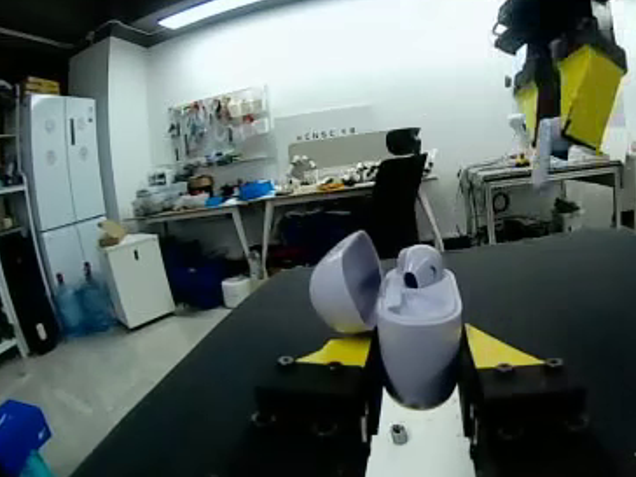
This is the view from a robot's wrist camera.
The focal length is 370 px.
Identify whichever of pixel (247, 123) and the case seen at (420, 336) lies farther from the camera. pixel (247, 123)
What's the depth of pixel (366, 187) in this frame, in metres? 2.50 metres
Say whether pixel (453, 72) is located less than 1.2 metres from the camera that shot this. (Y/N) N
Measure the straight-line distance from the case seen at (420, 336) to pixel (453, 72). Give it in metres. 3.12 metres
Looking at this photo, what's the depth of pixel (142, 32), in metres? 3.24 metres
